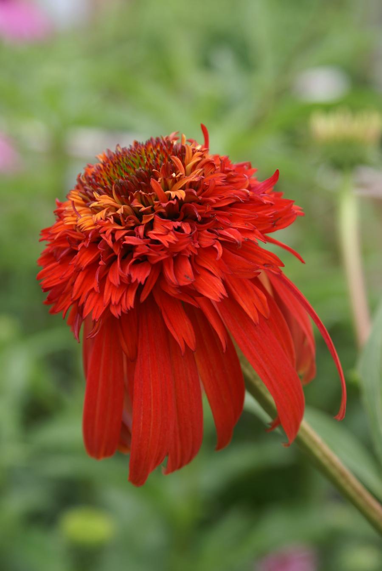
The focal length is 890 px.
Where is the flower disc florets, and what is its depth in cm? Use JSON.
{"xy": [157, 227], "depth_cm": 18.2}
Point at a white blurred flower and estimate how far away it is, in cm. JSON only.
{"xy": [321, 84], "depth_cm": 73.9}
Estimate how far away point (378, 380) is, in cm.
20.6
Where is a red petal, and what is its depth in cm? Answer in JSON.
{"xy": [151, 395], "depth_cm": 17.9}
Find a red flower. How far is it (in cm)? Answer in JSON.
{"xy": [178, 298], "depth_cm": 17.8}
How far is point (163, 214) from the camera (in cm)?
18.9
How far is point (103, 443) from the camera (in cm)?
19.3
